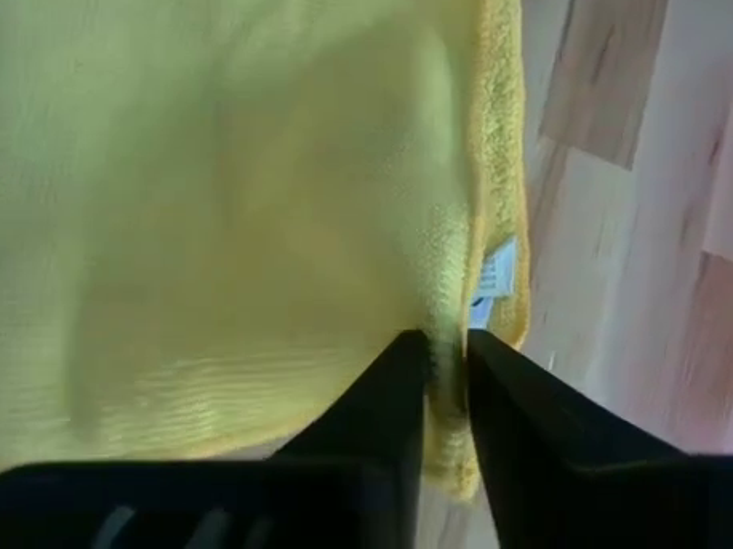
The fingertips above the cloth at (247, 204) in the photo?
No.
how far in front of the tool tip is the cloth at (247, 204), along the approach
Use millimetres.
Still 39 mm.
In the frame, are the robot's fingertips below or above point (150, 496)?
The robot's fingertips appear above point (150, 496) in the frame.
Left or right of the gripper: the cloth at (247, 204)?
left
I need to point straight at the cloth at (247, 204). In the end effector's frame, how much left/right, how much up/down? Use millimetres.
Move 50 mm left and 22 mm up.
